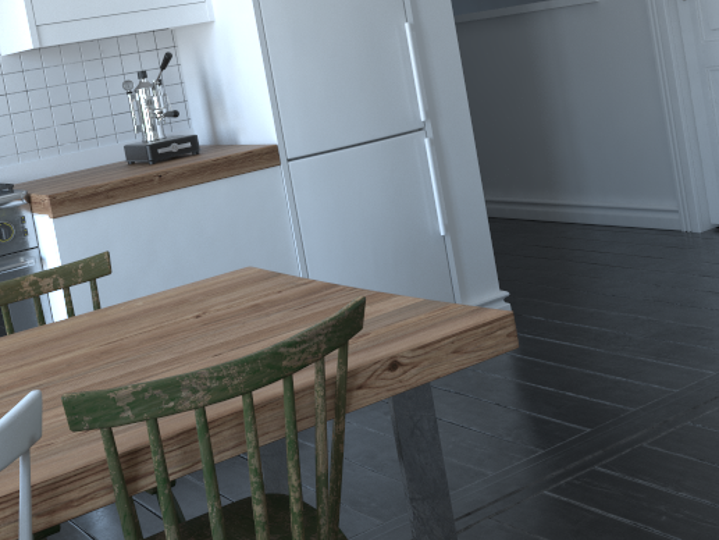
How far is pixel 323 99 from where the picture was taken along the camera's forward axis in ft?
13.9

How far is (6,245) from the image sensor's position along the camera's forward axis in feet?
13.0

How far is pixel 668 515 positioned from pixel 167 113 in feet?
7.29

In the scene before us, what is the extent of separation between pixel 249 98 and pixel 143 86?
0.38m

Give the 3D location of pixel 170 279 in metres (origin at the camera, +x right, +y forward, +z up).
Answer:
(-0.60, 4.05, -0.02)

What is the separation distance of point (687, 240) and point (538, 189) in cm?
127

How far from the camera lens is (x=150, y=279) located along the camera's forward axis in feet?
13.2

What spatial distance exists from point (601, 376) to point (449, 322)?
1.98 metres

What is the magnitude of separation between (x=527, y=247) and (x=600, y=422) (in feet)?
8.61

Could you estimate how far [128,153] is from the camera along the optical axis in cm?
440

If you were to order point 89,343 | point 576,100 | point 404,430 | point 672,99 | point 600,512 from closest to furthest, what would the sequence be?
point 404,430 < point 89,343 < point 600,512 < point 672,99 < point 576,100

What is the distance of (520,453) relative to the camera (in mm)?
3448

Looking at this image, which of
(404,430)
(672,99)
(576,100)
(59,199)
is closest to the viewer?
(404,430)

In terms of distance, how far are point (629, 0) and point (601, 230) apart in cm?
119

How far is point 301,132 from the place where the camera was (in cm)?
422

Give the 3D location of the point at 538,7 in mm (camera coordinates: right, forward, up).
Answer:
(932, 6247, 1362)

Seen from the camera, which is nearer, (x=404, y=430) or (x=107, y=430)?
(x=107, y=430)

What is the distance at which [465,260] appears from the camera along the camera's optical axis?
471 centimetres

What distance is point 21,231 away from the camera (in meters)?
3.97

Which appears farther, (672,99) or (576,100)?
(576,100)

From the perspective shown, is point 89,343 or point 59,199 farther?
point 59,199

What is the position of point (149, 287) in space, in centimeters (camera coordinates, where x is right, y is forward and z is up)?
(-66, 401, -5)

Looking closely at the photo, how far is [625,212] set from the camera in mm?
6130
